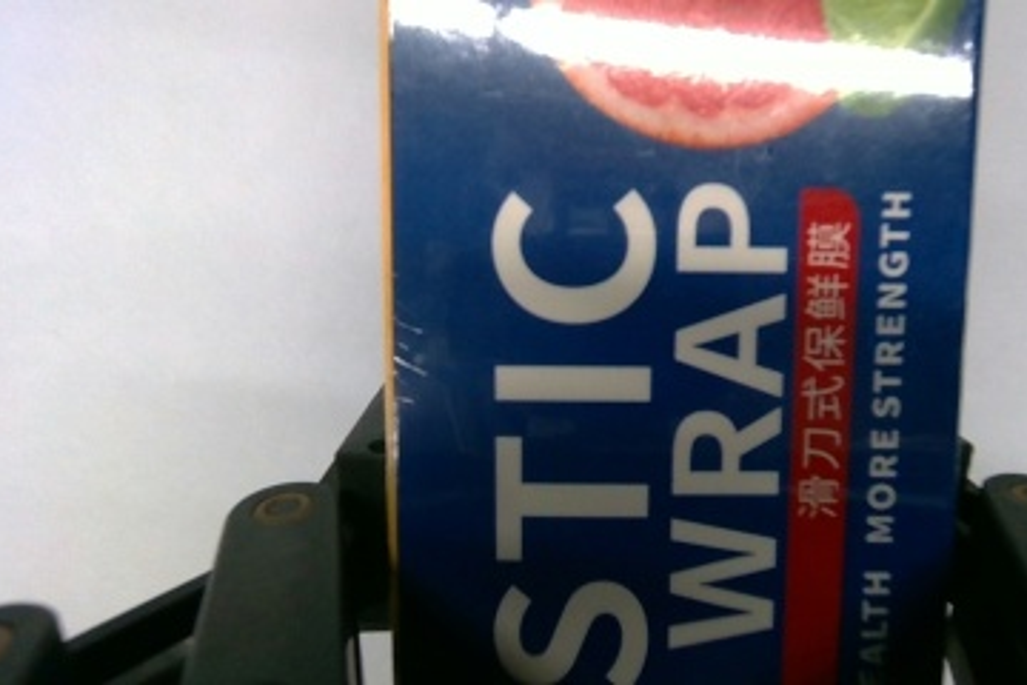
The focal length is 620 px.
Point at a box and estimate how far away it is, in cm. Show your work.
Location: (680, 286)
Opposite edges: (389, 342), (959, 342)
Span in the image = 959 - 389 = 570 px
Actual span ~ 6.0 cm
Distance from the camera = focal length * actual span / span in the image = 620 * 6.0 / 570 = 6.5 cm
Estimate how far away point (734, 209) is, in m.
0.06
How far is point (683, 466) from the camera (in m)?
0.07
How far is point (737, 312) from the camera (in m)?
0.07
